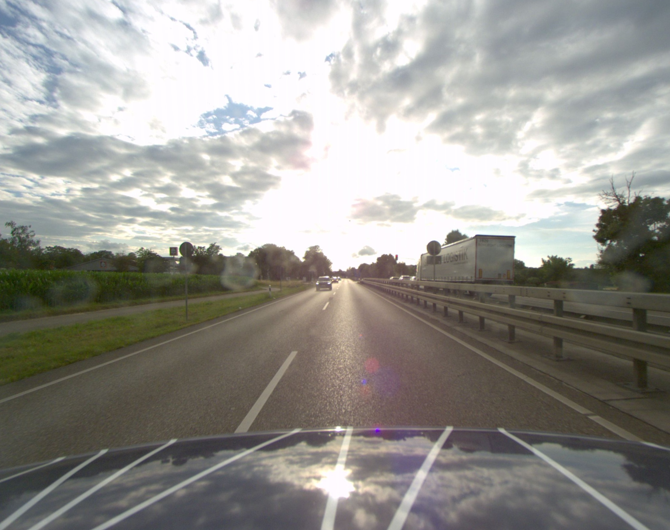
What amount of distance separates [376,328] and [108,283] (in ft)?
61.4

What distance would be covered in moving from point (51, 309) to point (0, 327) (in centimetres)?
281

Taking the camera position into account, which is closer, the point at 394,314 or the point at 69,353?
the point at 69,353

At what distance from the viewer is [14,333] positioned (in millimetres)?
10808

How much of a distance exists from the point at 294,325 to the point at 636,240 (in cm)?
2155

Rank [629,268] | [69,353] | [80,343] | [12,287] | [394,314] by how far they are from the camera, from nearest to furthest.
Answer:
1. [69,353]
2. [80,343]
3. [394,314]
4. [12,287]
5. [629,268]

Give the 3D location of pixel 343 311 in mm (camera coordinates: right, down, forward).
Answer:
(461, 2202, 13766)

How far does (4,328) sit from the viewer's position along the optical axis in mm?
11591

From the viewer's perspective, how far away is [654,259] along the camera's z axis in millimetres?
16167

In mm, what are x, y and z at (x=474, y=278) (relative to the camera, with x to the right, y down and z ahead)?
(8988, 888, 18287)

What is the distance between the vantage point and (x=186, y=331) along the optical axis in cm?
1003

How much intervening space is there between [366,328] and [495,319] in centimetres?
393

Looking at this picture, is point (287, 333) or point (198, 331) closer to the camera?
point (287, 333)

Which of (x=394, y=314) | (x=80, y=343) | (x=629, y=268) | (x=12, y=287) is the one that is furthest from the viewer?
(x=629, y=268)

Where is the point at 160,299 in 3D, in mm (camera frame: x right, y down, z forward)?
(-12535, 2572, 21872)

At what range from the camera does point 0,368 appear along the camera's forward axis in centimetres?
670

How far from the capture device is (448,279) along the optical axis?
22984mm

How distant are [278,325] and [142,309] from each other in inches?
467

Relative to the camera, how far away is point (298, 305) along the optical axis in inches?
691

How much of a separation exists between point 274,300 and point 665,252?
24375 millimetres

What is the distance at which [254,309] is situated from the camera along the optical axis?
1642cm

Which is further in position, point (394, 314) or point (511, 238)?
point (511, 238)

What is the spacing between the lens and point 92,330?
11.1 m
